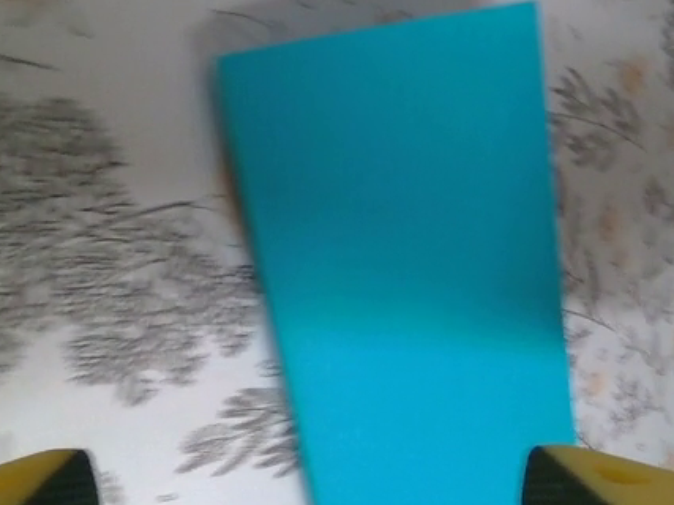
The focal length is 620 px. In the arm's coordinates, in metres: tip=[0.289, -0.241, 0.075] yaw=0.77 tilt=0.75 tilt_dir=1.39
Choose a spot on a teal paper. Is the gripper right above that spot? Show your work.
Teal paper: pixel (389, 145)
Spot straight below the gripper: (150, 391)
Gap right in the image ≈ 0.064 m
Gap up in the image ≈ 0.059 m
Image right, in the arm's axes = (cos(yaw), sin(yaw)) = (cos(0.77), sin(0.77)) = (0.718, 0.696)
Image up, in the arm's axes = (-sin(yaw), cos(yaw)) = (-0.696, 0.718)
Move = gap right × image right + gap up × image up = 0.064 × (0.718, 0.696) + 0.059 × (-0.696, 0.718) = (0.005, 0.087) m
Goal = tip + move = (0.289, -0.241) + (0.005, 0.087) = (0.294, -0.154) m
Distance to move = √(0.005² + 0.087²) = 0.087 m
Lined up (within 0.02 m)? 0.087 ≥ 0.02, so no
